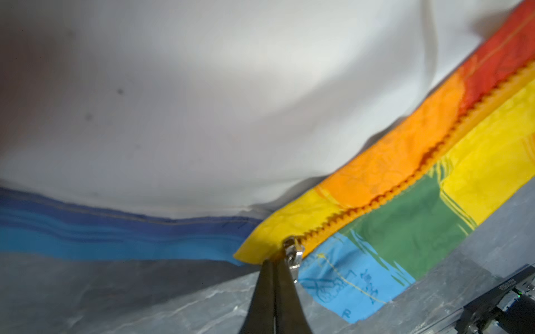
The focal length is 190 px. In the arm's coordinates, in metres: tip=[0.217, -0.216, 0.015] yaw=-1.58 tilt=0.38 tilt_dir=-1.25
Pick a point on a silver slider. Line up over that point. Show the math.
Silver slider: pixel (294, 251)
Where the gripper would land: (265, 265)
Gap right in the image ≈ 0.014 m
Gap up in the image ≈ 0.007 m
Image right, in the arm's axes = (cos(yaw), sin(yaw)) = (cos(-1.58), sin(-1.58)) = (-0.009, -1.000)
Image up, in the arm's axes = (-sin(yaw), cos(yaw)) = (1.000, -0.009)
Move = gap right · image right + gap up · image up = 0.014 · (-0.009, -1.000) + 0.007 · (1.000, -0.009) = (0.007, -0.014) m
New position = tip + move = (0.217, -0.216) + (0.007, -0.014) = (0.224, -0.230) m
Distance to move = √(0.007² + (-0.014)²) = 0.016 m
Lined up already (within 0.02 m)? 0.016 < 0.02, so yes
